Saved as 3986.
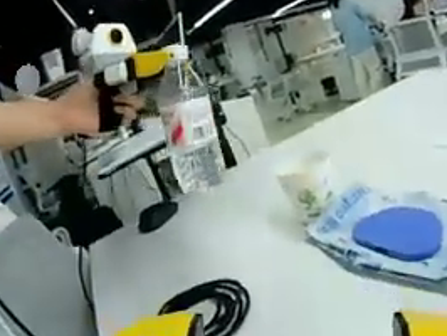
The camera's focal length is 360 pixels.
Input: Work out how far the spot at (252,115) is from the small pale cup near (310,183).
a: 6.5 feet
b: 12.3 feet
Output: a: 6.5 feet
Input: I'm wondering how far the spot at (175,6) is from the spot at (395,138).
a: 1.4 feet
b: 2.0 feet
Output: b: 2.0 feet
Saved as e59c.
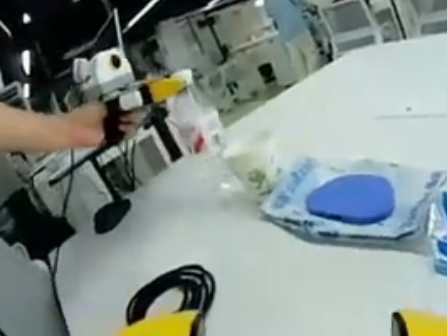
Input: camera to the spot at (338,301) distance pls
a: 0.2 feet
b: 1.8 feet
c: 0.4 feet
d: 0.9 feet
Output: d: 0.9 feet
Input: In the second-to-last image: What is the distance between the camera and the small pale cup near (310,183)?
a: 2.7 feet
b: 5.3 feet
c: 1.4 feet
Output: c: 1.4 feet
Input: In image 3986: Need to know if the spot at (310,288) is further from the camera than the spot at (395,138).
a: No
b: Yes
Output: a: No
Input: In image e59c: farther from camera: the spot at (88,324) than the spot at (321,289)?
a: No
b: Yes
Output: b: Yes
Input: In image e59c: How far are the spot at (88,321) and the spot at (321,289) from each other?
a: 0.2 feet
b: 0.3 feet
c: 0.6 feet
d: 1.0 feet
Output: d: 1.0 feet
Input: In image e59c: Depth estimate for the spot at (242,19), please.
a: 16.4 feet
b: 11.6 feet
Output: a: 16.4 feet
